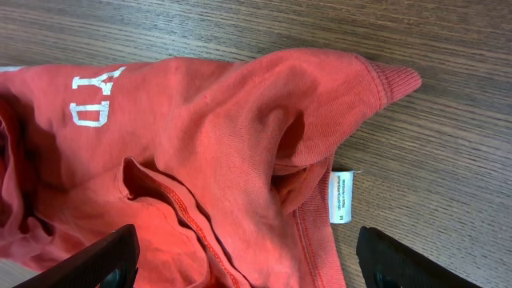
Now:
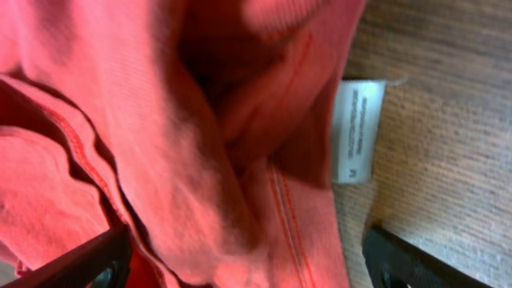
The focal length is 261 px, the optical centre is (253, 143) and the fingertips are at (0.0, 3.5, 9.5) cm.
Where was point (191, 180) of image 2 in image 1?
[270, 226]
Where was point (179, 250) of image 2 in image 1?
[253, 263]
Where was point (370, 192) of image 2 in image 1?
[352, 228]
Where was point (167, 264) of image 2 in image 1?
[243, 273]
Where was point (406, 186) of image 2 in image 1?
[370, 223]
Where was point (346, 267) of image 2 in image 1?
[343, 275]
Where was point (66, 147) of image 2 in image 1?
[173, 207]
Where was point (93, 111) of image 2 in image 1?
[194, 187]
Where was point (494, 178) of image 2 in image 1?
[412, 217]
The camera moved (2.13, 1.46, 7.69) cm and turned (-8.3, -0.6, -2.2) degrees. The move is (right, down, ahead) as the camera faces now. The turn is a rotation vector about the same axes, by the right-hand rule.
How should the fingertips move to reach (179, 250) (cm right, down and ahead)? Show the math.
Same point in image 1: (253, 263)
Lens distortion: small
Corrected for the turn = (253, 263) rotated by (8.3, 0.6, 2.2) degrees = (252, 220)
Shift in x = 252 - 179 = 73 px
Pixels from centre = 252 - 253 = -1 px
Depth = (focal length * move right - pixels from centre * move ahead) / shift = (261 * 2.13 - (-1) * 7.69) / 73 = (555.93 - (-7.69)) / 73 = 563.62 / 73 = 7.7 cm
Right of the camera = (x - centre x) * depth / focal length = (179 - 253) * 7.7 / 261 = -2.2 cm
Down from the camera = (y - centre y) * depth / focal length = (250 - 143) * 7.7 / 261 = 3.2 cm
Offset = (right, down, depth) - fingertips = (-2.2, 3.2, 7.7) - (0.0, 3.5, 9.5) = (-2.2, -0.3, -1.8) cm
If I closed now, would that point be between the fingertips? maybe
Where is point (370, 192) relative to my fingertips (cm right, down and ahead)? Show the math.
Same point in image 1: (352, 228)
Lens distortion: small
Corrected for the turn = (352, 228) rotated by (8.3, 0.6, 2.2) degrees = (349, 192)
Shift in x = 349 - 370 = -21 px
Pixels from centre = 349 - 253 = 96 px
Depth = (focal length * move right - pixels from centre * move ahead) / shift = (261 * 2.13 - 96 * 7.69) / (-21) = (555.93 - 738.24) / (-21) = -182.31 / (-21) = 8.7 cm
Right of the camera = (x - centre x) * depth / focal length = (370 - 253) * 8.7 / 261 = 3.9 cm
Down from the camera = (y - centre y) * depth / focal length = (192 - 143) * 8.7 / 261 = 1.6 cm
Offset = (right, down, depth) - fingertips = (3.9, 1.6, 8.7) - (0.0, 3.5, 9.5) = (3.9, -1.9, -0.8) cm
If I closed now, would that point be between the fingertips? no
